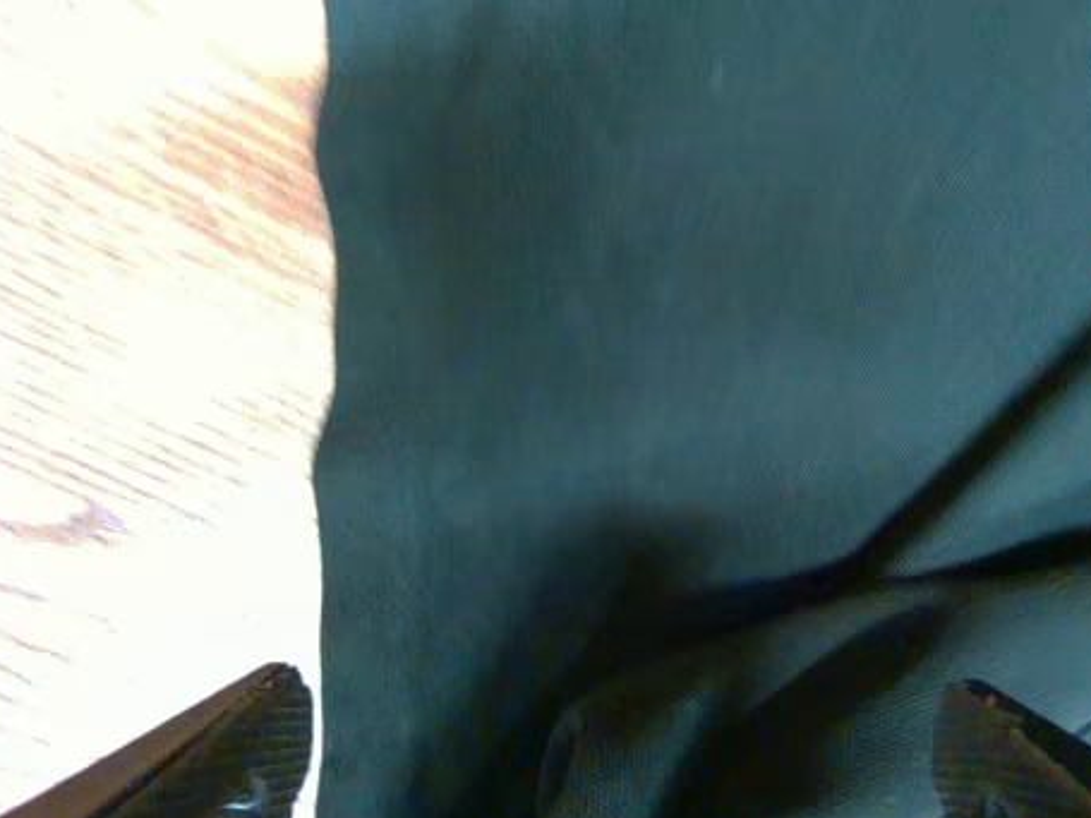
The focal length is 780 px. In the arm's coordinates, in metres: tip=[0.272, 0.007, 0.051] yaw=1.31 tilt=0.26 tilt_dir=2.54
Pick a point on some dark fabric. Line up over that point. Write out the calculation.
Dark fabric: at (862, 404)
Spot straight below the gripper: (597, 535)
Gap right in the image: about 0.053 m
Gap up in the image: about 0.027 m
Image right, in the arm's axes = (cos(yaw), sin(yaw)) = (cos(1.31), sin(1.31)) = (0.258, 0.966)
Image up, in the arm's axes = (-sin(yaw), cos(yaw)) = (-0.966, 0.258)
Move = gap right * image right + gap up * image up = 0.053 * (0.258, 0.966) + 0.027 * (-0.966, 0.258) = (-0.012, 0.058) m
New position = tip + move = (0.272, 0.007) + (-0.012, 0.058) = (0.260, 0.065) m
Distance to move = sqrt((-0.012)^2 + 0.058^2) = 0.059 m
Lined up before the move (within 0.02 m)? 0.059 >= 0.02, so no
